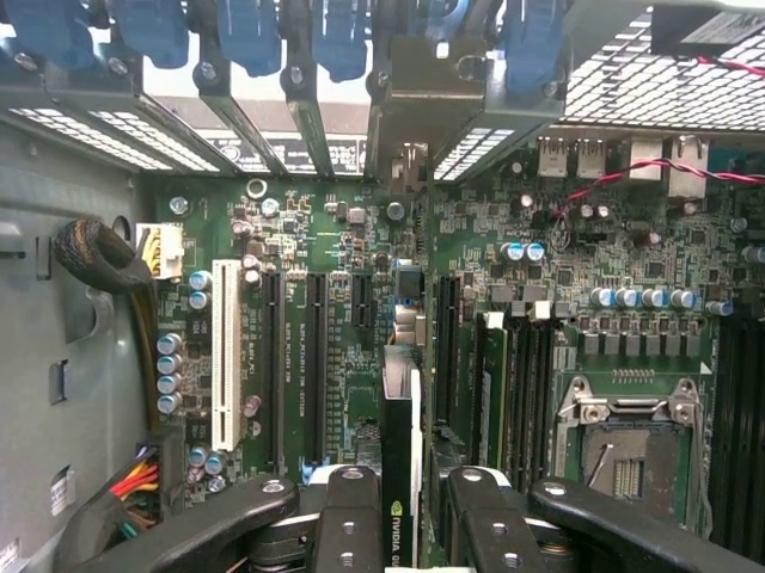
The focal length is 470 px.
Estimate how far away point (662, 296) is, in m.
0.227
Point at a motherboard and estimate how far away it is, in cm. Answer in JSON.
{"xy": [556, 309], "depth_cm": 21.2}
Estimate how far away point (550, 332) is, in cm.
22.4
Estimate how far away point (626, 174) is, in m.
0.200
